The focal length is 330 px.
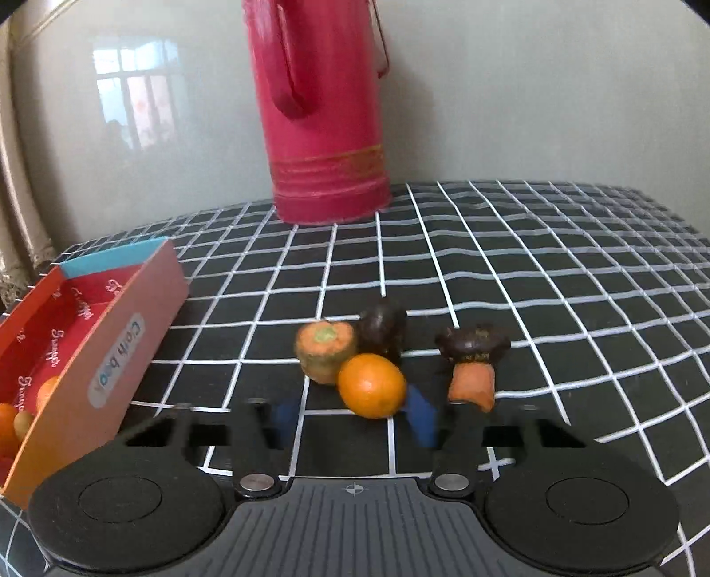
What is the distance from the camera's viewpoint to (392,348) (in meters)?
0.173

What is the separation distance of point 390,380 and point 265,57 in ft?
0.952

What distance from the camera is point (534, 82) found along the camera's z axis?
1.174 feet

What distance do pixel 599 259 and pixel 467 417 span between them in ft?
0.895

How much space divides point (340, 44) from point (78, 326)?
1.249 feet

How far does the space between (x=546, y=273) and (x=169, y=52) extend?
0.581 m

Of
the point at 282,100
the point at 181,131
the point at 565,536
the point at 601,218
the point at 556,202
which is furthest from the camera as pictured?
the point at 181,131

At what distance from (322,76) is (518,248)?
248mm

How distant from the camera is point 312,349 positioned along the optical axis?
171 millimetres

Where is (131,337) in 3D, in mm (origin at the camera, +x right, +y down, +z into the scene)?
(-147, 20, 182)

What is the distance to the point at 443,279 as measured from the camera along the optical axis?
0.247m

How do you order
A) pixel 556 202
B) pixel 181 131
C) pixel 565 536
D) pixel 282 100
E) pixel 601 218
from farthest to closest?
pixel 181 131 > pixel 556 202 > pixel 601 218 > pixel 282 100 > pixel 565 536

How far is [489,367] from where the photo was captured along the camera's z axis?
0.152m

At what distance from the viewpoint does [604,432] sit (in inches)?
4.90

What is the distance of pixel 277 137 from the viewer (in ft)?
1.032

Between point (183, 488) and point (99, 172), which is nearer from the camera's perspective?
point (183, 488)

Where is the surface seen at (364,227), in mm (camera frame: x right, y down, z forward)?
(10, -83, 339)

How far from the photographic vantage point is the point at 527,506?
0.046 meters

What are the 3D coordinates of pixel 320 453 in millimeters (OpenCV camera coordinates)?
(-16, 68, 144)

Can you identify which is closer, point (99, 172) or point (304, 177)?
point (304, 177)

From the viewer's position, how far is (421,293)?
0.775ft

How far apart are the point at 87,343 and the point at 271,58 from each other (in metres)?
0.270

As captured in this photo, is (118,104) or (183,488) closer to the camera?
(183,488)
